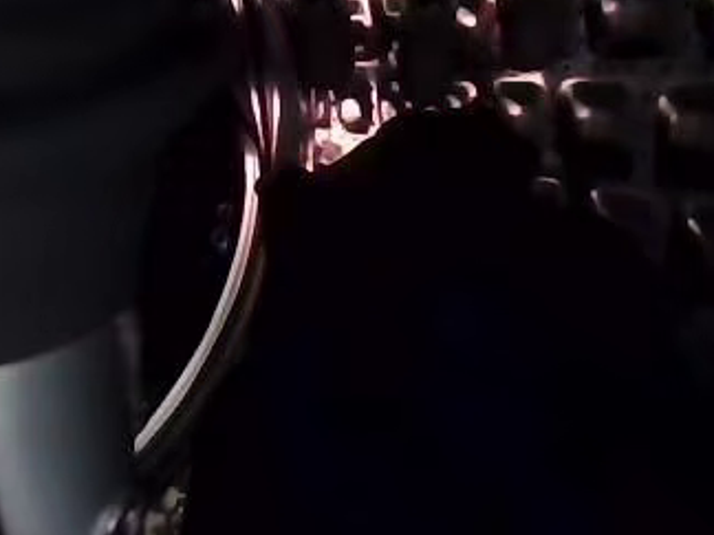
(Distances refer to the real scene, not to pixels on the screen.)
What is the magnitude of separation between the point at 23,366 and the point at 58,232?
1.4 cm

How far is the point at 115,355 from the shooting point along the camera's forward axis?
7.0 centimetres

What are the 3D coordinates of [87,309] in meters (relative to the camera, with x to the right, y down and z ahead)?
(-0.025, 0.004, 0.065)

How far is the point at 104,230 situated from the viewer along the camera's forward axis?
6.2 cm

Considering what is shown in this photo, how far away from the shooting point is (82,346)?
0.066 metres

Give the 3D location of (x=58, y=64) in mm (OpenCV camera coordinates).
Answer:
(-22, -15, 51)

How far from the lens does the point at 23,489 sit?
69 millimetres

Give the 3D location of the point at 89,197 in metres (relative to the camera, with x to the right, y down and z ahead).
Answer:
(-0.023, -0.006, 0.059)

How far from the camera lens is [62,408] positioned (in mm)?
67

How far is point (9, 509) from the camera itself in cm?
7.0

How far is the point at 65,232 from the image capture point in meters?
0.059

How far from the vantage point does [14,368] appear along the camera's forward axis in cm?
6.3

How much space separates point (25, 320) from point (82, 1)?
0.093ft

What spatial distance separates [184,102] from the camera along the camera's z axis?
0.196 ft
